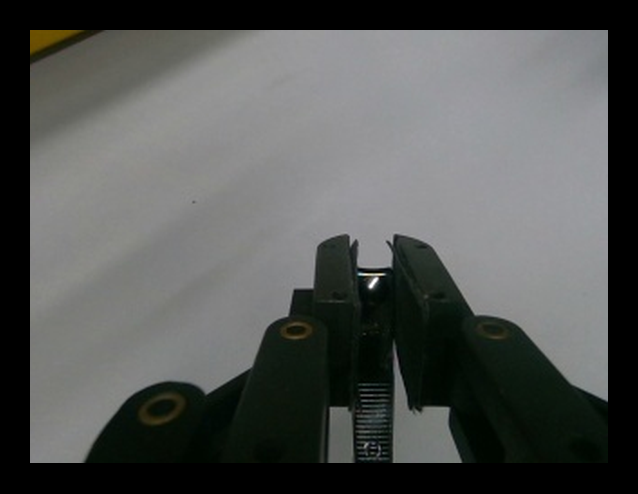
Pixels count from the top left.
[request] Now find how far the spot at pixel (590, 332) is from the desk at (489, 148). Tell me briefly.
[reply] 9.4 centimetres
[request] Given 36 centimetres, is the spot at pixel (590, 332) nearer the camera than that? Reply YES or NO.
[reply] YES
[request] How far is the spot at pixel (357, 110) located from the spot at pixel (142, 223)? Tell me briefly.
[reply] Close to 11.5 centimetres.
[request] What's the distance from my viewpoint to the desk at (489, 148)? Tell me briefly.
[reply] 18.9 centimetres or so.
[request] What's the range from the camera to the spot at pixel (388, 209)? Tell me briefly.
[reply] It's 17.3 centimetres away.
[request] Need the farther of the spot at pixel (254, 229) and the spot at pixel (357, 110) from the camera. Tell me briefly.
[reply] It's the spot at pixel (357, 110).
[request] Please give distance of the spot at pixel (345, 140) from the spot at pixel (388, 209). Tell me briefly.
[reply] I'd say 4.2 centimetres.
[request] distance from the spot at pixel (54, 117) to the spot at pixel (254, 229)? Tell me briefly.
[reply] Best guess: 11.4 centimetres.
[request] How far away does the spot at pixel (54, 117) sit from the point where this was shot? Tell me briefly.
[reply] 18.8 centimetres, roughly.
